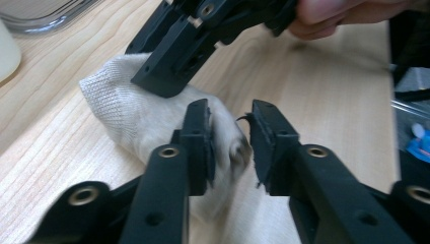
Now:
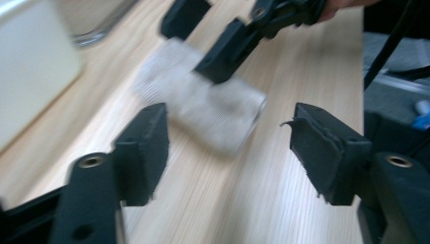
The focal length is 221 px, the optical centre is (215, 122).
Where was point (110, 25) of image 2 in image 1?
[73, 11]
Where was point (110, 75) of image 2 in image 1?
[59, 78]
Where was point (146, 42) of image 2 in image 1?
[118, 37]
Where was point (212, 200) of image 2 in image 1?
out of view
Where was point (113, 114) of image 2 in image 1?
[50, 135]
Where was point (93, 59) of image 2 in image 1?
[41, 53]
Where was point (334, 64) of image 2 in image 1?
[357, 88]
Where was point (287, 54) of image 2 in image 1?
[299, 69]
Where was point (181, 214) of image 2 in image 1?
out of view
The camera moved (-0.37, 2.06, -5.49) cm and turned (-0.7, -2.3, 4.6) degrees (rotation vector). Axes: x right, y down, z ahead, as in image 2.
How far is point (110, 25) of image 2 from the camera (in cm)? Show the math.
Same point in image 1: (73, 11)
Lens distortion: small
With the camera's turn undone = (73, 11) rotated by (0.7, 2.3, -4.6) degrees = (76, 22)
Shift in x = 76 - 110 = -34 px
Pixels from centre = 76 - 215 = -139 px
Depth = (focal length * move right - pixels from centre * move ahead) / shift = (221 * (-0.37) - (-139) * (-5.49)) / (-34) = (-81.77 - 763.11) / (-34) = -844.88 / (-34) = 24.8 cm
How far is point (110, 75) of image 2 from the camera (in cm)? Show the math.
Same point in image 1: (59, 78)
Lens distortion: small
With the camera's turn undone = (59, 78) rotated by (0.7, 2.3, -4.6) degrees = (69, 88)
Shift in x = 69 - 110 = -41 px
Pixels from centre = 69 - 215 = -146 px
Depth = (focal length * move right - pixels from centre * move ahead) / shift = (221 * (-0.37) - (-146) * (-5.49)) / (-41) = (-81.77 - 801.54) / (-41) = -883.31 / (-41) = 21.5 cm
